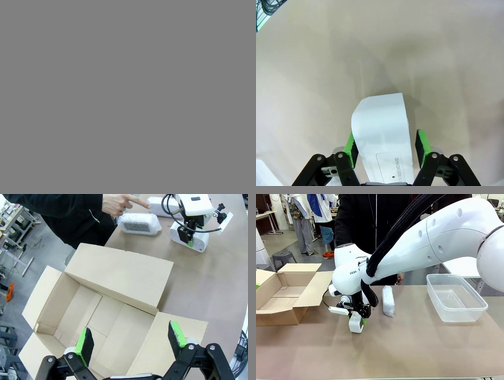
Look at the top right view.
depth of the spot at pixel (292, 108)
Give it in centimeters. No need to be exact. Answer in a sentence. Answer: Relative to the camera, the spot at pixel (292, 108) sits at a depth of 20 cm.
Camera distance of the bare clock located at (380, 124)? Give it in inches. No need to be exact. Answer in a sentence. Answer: In this image, the depth of the bare clock located at (380, 124) is roughly 4 in.
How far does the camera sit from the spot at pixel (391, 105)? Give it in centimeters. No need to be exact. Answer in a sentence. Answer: From the lens, the spot at pixel (391, 105) is about 12 cm away.
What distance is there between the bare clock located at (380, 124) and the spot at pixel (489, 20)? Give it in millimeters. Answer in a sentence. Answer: The vector from the bare clock located at (380, 124) to the spot at pixel (489, 20) has a length of 189 mm.
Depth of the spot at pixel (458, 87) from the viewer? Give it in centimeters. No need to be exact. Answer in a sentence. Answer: The spot at pixel (458, 87) lies at roughly 16 cm from the camera.
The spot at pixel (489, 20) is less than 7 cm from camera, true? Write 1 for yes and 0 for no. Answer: 0
